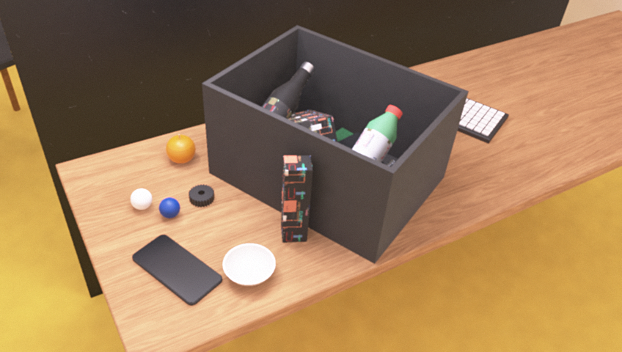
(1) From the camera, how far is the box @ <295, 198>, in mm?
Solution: 993 millimetres
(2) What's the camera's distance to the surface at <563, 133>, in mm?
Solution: 1382 millimetres
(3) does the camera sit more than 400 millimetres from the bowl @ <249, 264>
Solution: Yep
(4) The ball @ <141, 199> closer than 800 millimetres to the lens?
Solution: Nope
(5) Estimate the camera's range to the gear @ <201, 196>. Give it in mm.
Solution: 1123 millimetres
